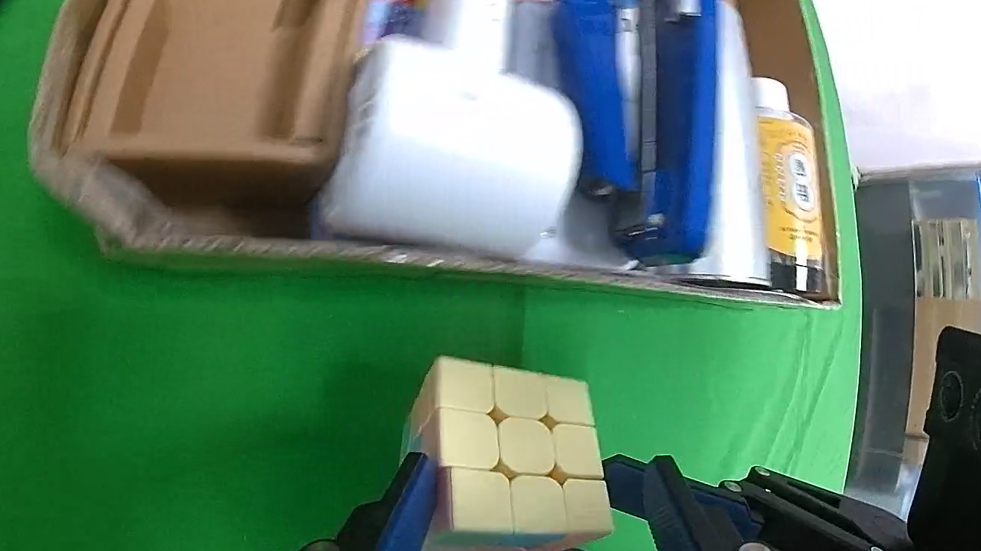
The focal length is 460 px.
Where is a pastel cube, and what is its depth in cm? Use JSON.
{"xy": [519, 392], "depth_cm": 14.1}
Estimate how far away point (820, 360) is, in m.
0.48
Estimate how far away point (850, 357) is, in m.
0.57
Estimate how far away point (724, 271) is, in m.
0.21
